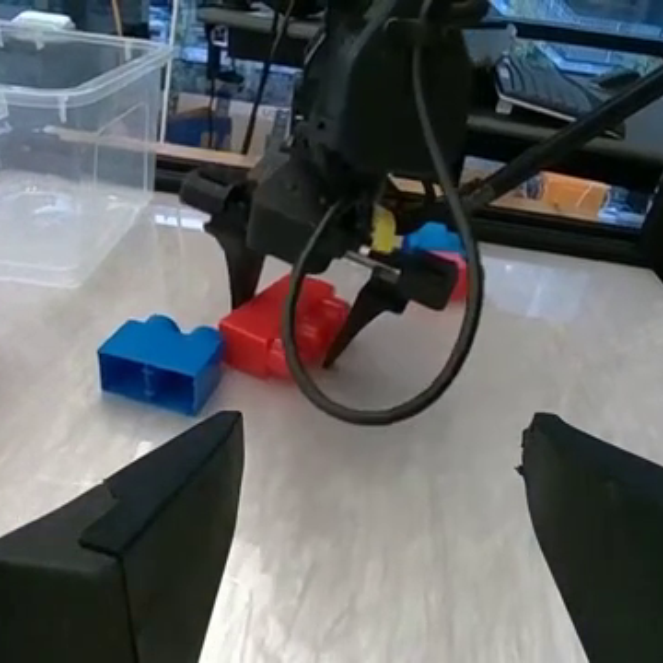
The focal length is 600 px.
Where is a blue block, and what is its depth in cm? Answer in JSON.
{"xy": [157, 361], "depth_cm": 34.3}
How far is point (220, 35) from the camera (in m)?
0.96
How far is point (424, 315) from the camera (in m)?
0.48
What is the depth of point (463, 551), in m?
0.29
